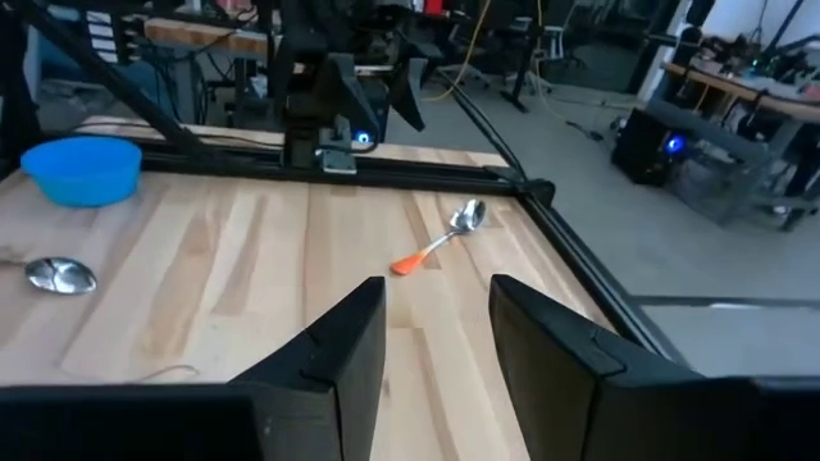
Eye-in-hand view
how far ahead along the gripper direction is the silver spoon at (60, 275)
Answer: 256 mm
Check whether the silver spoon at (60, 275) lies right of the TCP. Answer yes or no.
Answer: No
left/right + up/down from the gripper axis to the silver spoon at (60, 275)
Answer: 342 mm left / 124 mm down
